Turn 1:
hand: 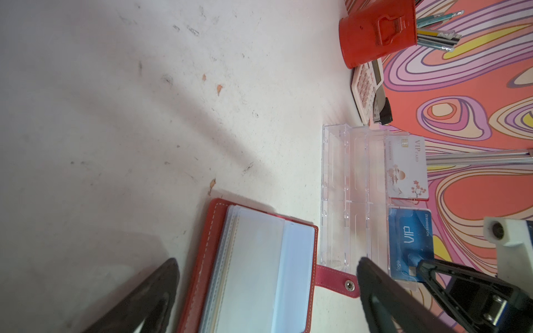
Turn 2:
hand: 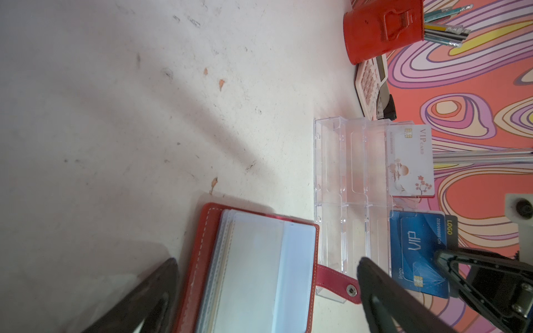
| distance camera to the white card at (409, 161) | 27 cm. |
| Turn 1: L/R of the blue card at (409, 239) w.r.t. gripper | Right. |
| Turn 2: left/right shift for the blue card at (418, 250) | Right 20 cm. |
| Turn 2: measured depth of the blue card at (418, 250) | 24 cm. |
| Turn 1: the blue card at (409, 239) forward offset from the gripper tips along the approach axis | 12 cm. |
